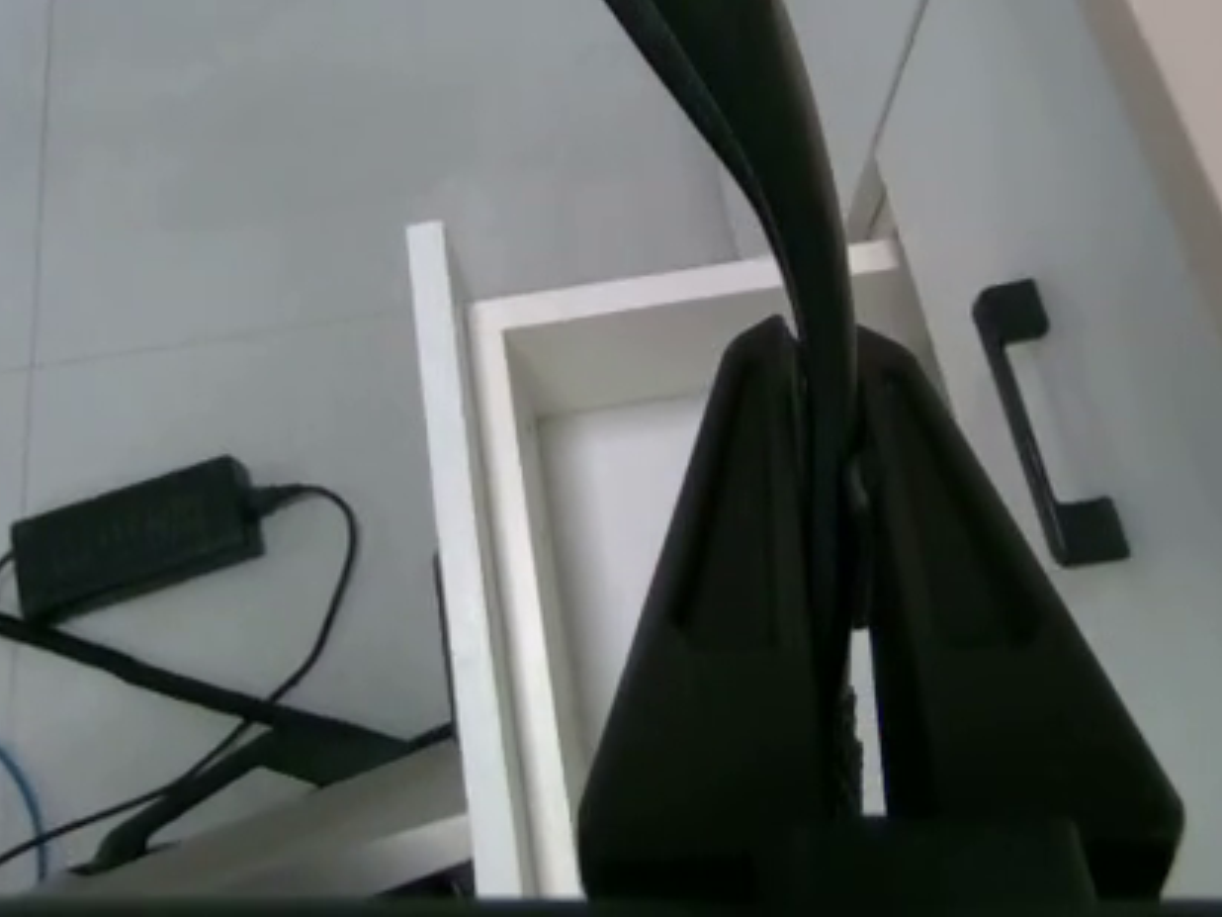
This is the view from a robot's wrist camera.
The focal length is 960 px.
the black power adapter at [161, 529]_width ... 98 mm
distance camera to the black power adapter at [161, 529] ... 905 mm
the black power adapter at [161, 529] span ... 223 mm
